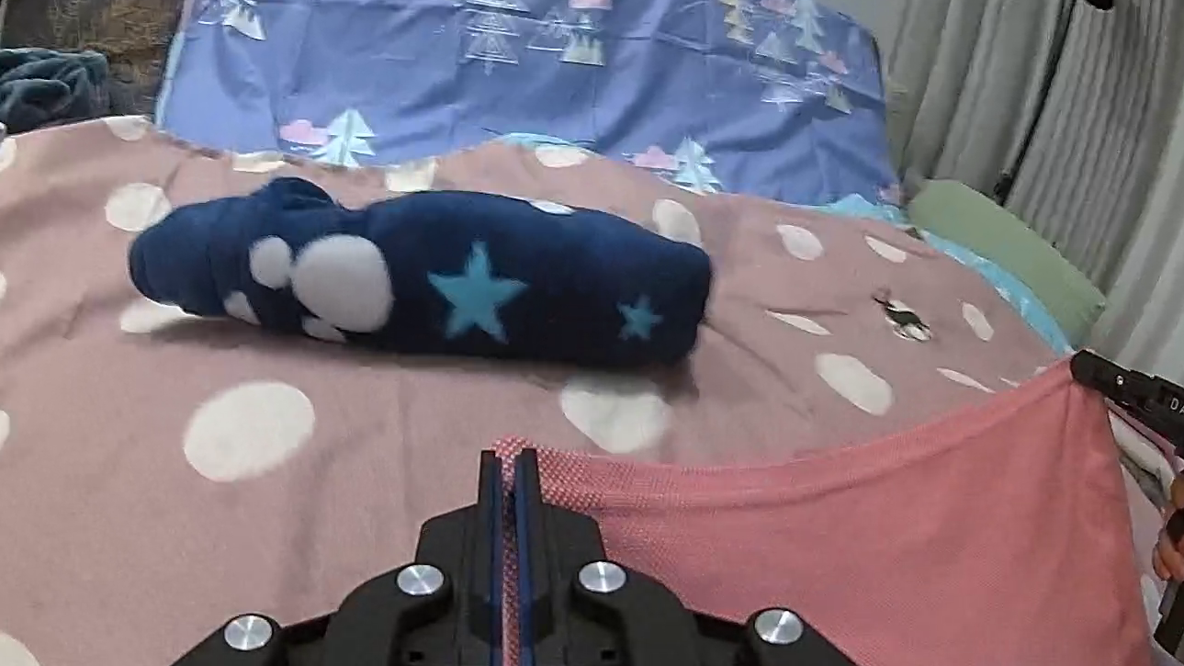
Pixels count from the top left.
Determine whether the garment near [423, 272] is narrower than 44 mm. True or false?
false
Depth of the green cushion from the viewer? No need to be exact.
roughly 983 mm
Tell me the distance from the viewpoint to the garment near [423, 272]. No need to be exact.
roughly 313 mm
